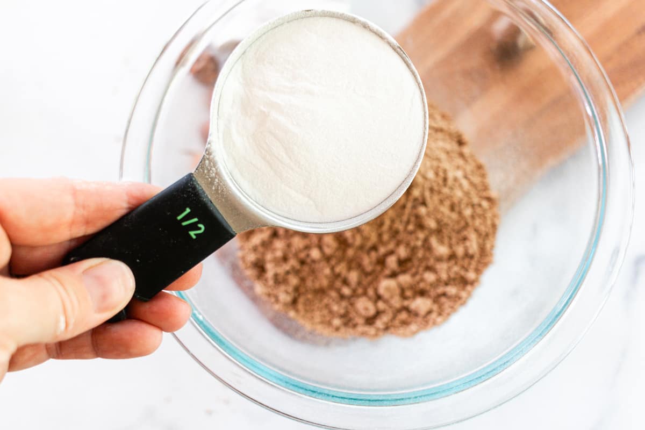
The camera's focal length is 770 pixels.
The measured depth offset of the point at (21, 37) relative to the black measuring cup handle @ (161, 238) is 8.1cm.
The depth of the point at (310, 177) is 25.9cm.
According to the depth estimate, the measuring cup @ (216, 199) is 25.7cm from the camera.
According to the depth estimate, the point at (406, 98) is 26.6cm from the camera.
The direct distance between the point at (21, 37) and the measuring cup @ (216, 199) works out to 14.3cm.
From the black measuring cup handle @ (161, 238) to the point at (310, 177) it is 5.4cm.
